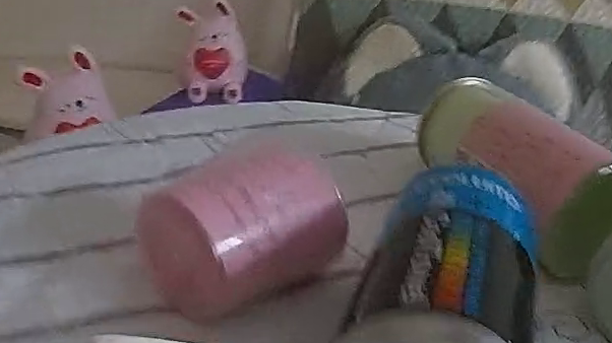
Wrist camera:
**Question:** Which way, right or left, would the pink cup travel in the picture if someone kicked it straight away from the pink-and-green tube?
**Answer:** Left

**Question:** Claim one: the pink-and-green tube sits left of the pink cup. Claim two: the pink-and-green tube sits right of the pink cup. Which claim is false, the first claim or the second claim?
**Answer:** The first claim

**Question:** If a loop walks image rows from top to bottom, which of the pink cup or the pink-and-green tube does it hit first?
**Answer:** The pink-and-green tube

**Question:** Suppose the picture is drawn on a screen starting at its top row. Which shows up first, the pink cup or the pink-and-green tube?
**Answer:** The pink-and-green tube

